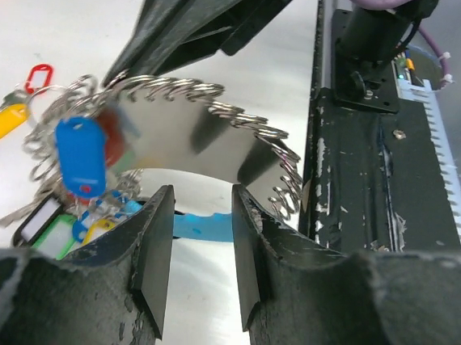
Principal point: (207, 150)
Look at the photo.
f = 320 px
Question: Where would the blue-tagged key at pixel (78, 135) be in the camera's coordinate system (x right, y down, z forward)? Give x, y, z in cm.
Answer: -5.5, -0.6, 13.4

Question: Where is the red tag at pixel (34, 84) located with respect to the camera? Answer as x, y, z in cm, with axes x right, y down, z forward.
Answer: -18.2, -6.9, 32.9

